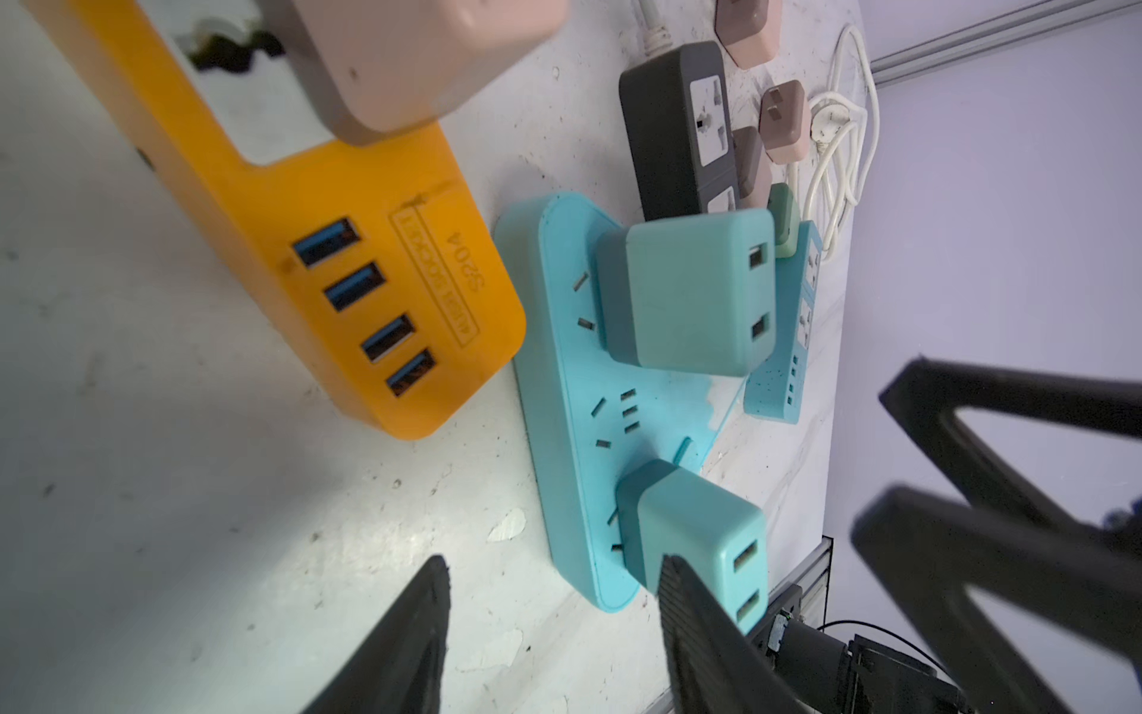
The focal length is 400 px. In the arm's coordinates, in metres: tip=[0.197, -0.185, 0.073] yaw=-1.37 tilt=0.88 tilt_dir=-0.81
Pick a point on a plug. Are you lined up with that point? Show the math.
Plug: pixel (684, 273)
Where the gripper would land if lowered vertically: (433, 510)
Gap right in the picture ~ 0.040 m
Gap up in the picture ~ 0.069 m
Picture right, in the arm's axes = (cos(yaw), sin(yaw)) = (cos(-1.37), sin(-1.37)) = (0.199, -0.980)
Picture up, in the arm's axes = (-sin(yaw), cos(yaw)) = (0.980, 0.199)
Move = gap right * picture right + gap up * picture up = 0.040 * (0.199, -0.980) + 0.069 * (0.980, 0.199) = (0.076, -0.025) m
Goal = tip + move = (0.197, -0.185) + (0.076, -0.025) = (0.273, -0.210) m
Length of the move = sqrt(0.076**2 + (-0.025)**2) = 0.080 m
Lined up (within 0.02 m)? 0.080 >= 0.02, so no
